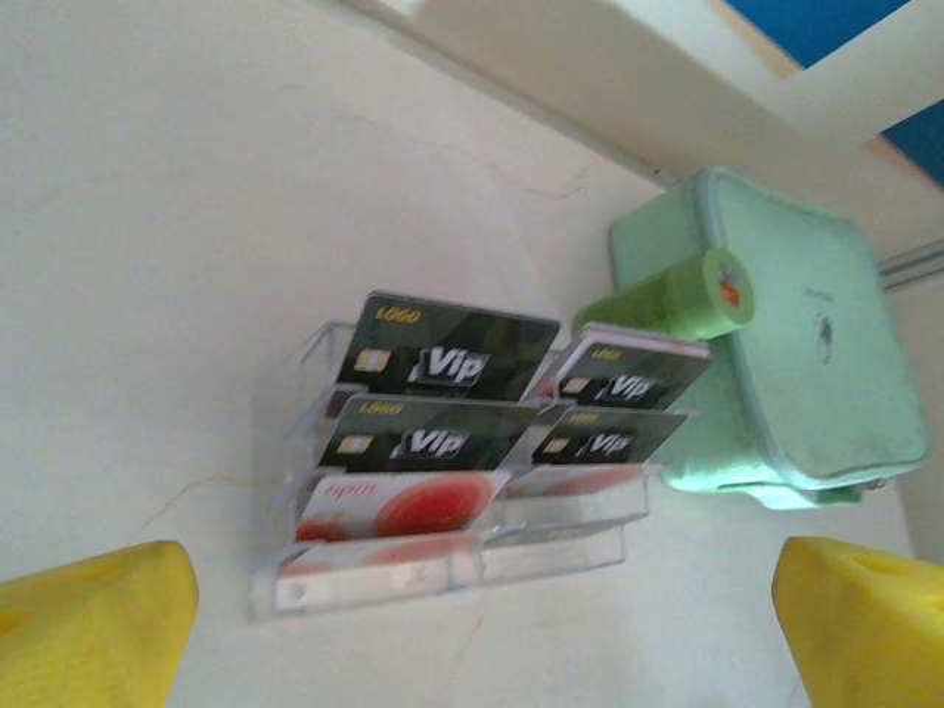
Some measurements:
On the image's horizontal axis, does the small green roll near (664, 295) fall left or right of the credit cards near (443, 398)?
Right.
in this photo, which way does the mint-green zip pouch near (782, 354) have to slide to end up at the credit cards near (443, 398): right or left?
Left.
Answer farther or closer: relative to the camera, which way must the credit cards near (443, 398) move to reach the small green roll near (664, 295)?
Farther.
hey, quick one: if someone slid the credit cards near (443, 398) over to the mint-green zip pouch near (782, 354), would it be getting closer to the camera or farther from it?
Farther.
